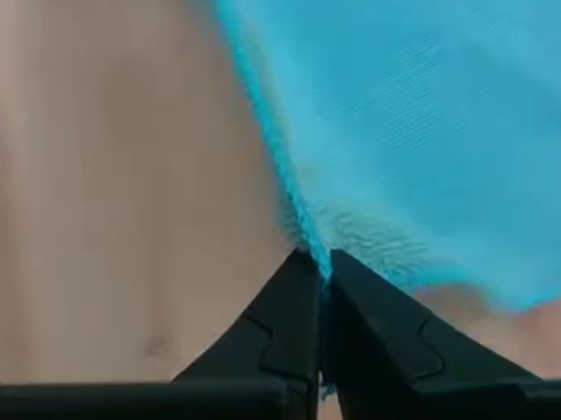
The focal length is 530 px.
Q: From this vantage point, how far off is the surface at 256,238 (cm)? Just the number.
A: 19.7
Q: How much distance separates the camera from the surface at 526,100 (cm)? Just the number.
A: 20.1
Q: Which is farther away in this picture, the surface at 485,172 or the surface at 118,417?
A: surface at 485,172
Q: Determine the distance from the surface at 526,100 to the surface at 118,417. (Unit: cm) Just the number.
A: 20.5
